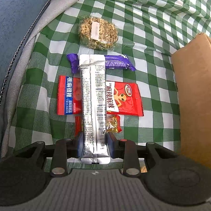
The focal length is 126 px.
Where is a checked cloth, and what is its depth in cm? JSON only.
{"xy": [155, 95], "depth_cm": 24.0}
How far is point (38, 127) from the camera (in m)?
0.145
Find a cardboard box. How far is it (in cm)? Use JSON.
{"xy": [201, 100], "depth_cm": 18.7}
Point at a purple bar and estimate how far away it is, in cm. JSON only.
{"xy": [116, 61], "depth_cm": 21.0}
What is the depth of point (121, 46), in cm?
25.1
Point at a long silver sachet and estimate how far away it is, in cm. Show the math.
Location: (94, 99)
Edges: (82, 108), (106, 108)
Span in pixels = 106 - 82 = 24 px
Physical span ≈ 2.9 cm
Depth = focal length × physical span / span in pixels = 126 × 2.9 / 24 = 15.2 cm
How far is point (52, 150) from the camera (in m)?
0.086
